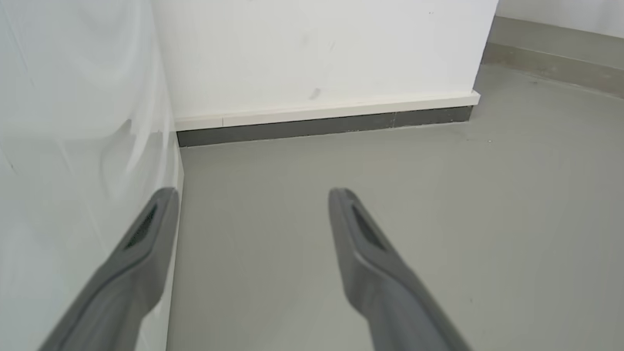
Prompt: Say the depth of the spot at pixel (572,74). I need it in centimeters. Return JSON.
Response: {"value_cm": 119.8}

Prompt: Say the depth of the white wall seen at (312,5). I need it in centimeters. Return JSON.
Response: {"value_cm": 75.5}

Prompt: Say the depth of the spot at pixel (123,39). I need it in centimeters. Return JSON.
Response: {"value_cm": 41.2}

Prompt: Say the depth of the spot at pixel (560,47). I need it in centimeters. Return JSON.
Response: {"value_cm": 125.8}

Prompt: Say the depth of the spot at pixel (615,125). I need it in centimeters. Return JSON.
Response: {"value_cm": 102.1}

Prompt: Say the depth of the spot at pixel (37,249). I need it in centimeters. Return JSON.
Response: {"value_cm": 20.3}

